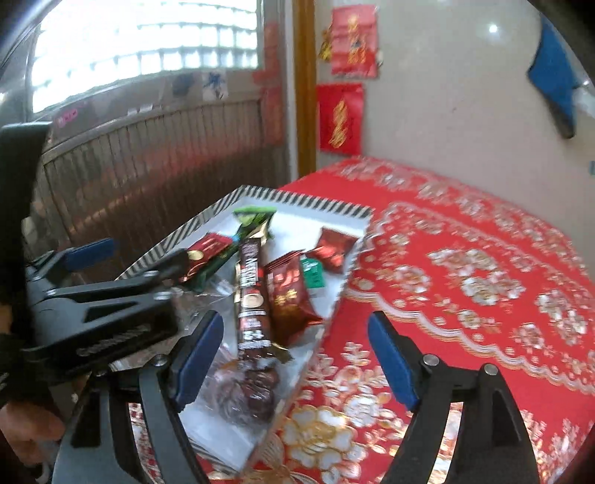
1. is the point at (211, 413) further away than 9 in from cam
No.
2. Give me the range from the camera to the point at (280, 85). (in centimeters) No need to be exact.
Maybe 60 cm.
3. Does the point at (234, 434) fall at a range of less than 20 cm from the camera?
Yes.
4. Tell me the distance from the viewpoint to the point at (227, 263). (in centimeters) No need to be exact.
The depth is 25 cm.
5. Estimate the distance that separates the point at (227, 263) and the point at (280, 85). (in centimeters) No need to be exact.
About 65 cm.
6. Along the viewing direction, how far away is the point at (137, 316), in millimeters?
Estimated at 79 mm.
